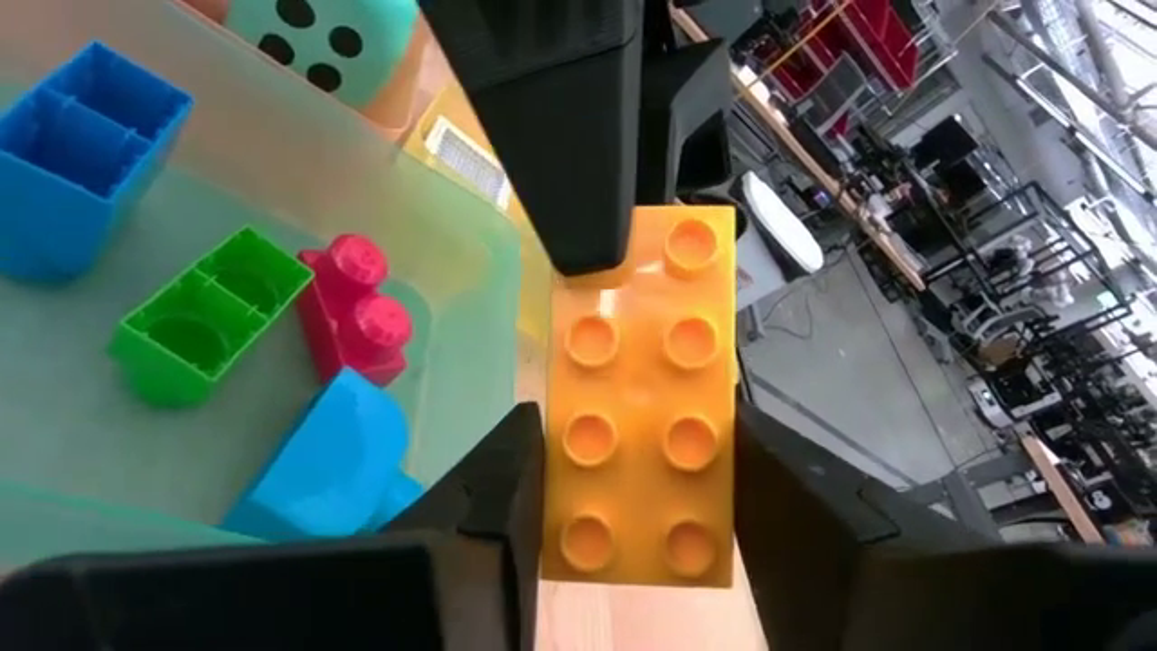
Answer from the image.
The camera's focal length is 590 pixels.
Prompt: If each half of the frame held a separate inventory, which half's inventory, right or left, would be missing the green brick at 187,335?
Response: right

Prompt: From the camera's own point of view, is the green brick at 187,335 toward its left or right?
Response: left

